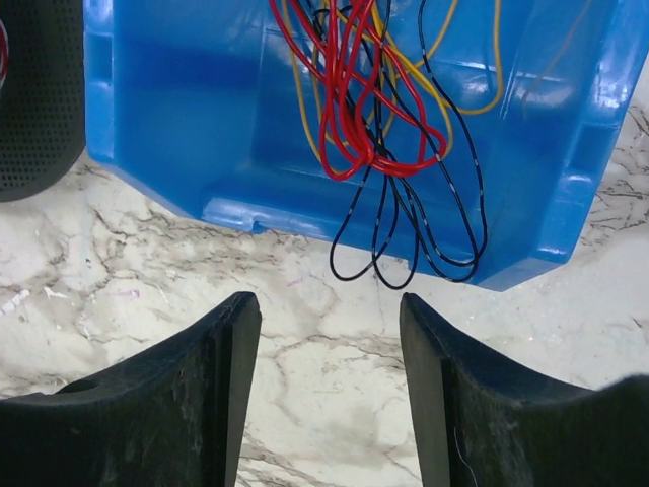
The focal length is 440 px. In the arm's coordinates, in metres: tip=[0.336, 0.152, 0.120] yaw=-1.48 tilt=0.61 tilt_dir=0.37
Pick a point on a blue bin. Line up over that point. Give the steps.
Blue bin: pixel (196, 126)
Going straight down, the gripper lands at: (371, 227)
Gap right in the picture ≈ -0.064 m
Gap up in the picture ≈ 0.057 m
Picture right, in the arm's axes = (cos(yaw), sin(yaw)) = (cos(-1.48), sin(-1.48)) = (0.091, -0.996)
Picture up, in the arm's axes = (-sin(yaw), cos(yaw)) = (0.996, 0.091)
Move = gap right · picture right + gap up · picture up = -0.064 · (0.091, -0.996) + 0.057 · (0.996, 0.091) = (0.051, 0.069) m
Target = tip + move = (0.336, 0.152) + (0.051, 0.069) = (0.387, 0.221) m
Distance to move = √(0.051² + 0.069²) = 0.086 m
Lined up to begin with (within 0.02 m)? 0.086 ≥ 0.02, so no
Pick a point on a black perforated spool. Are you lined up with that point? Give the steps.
Black perforated spool: pixel (38, 149)
Going straight down, the gripper lands at: (371, 227)
Gap right in the picture ≈ -0.206 m
Gap up in the picture ≈ 0.044 m
Picture right, in the arm's axes = (cos(yaw), sin(yaw)) = (cos(-1.48), sin(-1.48)) = (0.091, -0.996)
Picture up, in the arm's axes = (-sin(yaw), cos(yaw)) = (0.996, 0.091)
Move = gap right · picture right + gap up · picture up = -0.206 · (0.091, -0.996) + 0.044 · (0.996, 0.091) = (0.025, 0.209) m
Target = tip + move = (0.336, 0.152) + (0.025, 0.209) = (0.361, 0.361) m
Distance to move = √(0.025² + 0.209²) = 0.210 m
Lined up (within 0.02 m)? 0.210 ≥ 0.02, so no
